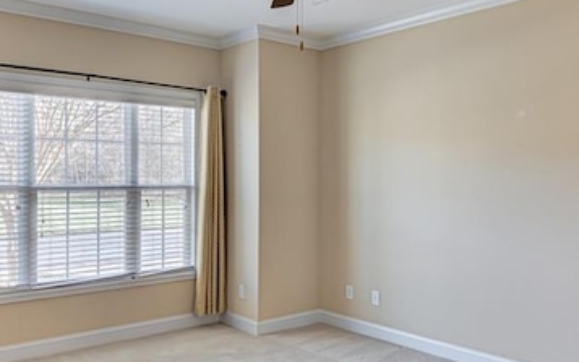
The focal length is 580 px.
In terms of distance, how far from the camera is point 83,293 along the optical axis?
4536 millimetres

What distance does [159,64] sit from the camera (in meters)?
4.96

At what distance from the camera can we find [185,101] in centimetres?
515

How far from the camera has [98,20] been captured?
14.8 feet

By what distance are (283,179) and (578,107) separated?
2.40 m

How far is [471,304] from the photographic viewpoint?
436cm

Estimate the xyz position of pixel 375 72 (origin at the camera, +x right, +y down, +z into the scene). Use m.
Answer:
(0.73, -0.93, 5.01)

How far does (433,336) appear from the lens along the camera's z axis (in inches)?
181

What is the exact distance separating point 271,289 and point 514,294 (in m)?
1.99

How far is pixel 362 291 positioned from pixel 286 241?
31.2 inches

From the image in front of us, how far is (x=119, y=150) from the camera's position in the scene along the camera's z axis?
187 inches

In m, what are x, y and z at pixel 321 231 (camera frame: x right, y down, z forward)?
(0.30, 0.47, 5.50)

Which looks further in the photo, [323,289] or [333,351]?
[323,289]

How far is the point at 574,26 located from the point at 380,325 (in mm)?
2699

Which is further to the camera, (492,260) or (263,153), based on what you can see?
(263,153)

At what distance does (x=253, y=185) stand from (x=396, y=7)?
1.87m

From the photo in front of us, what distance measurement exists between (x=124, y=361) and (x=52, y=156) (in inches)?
64.4

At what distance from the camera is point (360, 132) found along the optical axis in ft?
16.9

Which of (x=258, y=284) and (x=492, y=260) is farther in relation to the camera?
(x=258, y=284)

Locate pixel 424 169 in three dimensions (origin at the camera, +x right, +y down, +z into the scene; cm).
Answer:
(105, -9, 467)

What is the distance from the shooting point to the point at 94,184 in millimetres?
4602
